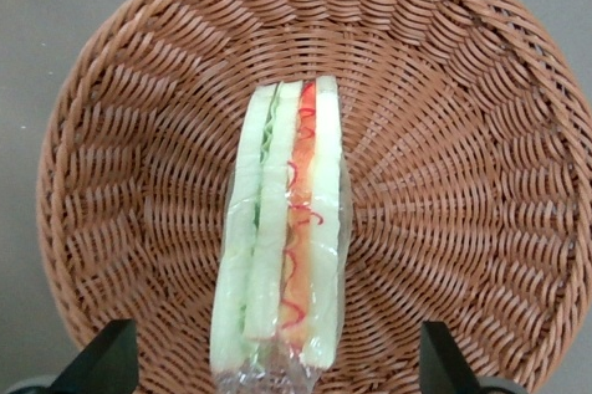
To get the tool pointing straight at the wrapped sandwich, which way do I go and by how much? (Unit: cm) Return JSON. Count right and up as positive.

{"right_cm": -0.2, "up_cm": 1.4}

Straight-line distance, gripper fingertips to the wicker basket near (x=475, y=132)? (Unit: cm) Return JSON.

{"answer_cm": 17.2}

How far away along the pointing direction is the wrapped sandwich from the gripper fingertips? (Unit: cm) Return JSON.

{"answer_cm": 3.4}

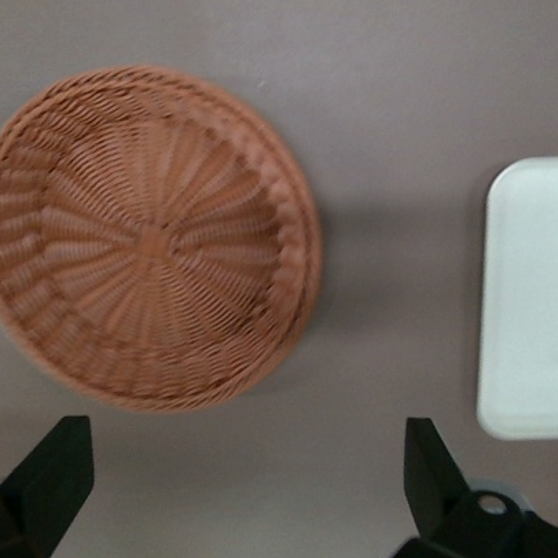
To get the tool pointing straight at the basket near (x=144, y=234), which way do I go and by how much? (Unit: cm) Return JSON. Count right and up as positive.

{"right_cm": -11.9, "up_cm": 1.7}

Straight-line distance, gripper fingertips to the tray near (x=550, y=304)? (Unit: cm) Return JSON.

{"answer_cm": 40.7}

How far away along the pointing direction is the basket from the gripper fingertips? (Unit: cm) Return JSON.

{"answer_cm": 32.4}

